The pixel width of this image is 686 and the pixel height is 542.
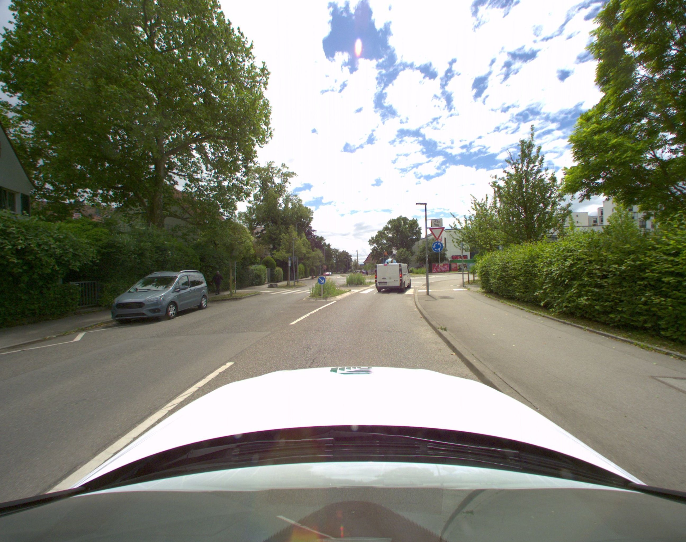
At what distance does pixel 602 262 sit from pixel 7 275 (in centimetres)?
1528

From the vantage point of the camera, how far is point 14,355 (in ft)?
18.4

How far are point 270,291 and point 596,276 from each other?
19549 mm

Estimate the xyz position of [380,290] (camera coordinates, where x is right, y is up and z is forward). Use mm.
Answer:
(2232, -1435, 17676)

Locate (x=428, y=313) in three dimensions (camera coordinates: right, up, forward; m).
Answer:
(2.61, -1.41, 8.35)

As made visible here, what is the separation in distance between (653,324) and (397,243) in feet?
237

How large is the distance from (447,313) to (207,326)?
7244 mm

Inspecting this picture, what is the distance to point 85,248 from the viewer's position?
929 cm

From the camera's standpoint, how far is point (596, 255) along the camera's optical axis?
223 inches

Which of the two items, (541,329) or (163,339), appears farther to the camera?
(163,339)

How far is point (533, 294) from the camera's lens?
832 cm

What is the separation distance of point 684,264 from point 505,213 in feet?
31.1

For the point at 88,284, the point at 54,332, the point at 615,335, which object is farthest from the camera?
the point at 88,284

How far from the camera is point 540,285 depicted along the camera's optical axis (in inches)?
307

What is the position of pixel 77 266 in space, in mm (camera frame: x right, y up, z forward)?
(-9399, 105, 8911)

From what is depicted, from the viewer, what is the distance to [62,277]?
8679mm

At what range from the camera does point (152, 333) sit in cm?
710

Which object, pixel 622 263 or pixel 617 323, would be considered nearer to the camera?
pixel 622 263

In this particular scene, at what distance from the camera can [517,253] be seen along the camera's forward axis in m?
8.98

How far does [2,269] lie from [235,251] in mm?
9726

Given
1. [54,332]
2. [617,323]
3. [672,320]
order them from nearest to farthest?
[672,320] → [617,323] → [54,332]

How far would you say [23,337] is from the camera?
23.1 feet

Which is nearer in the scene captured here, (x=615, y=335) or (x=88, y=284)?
(x=615, y=335)
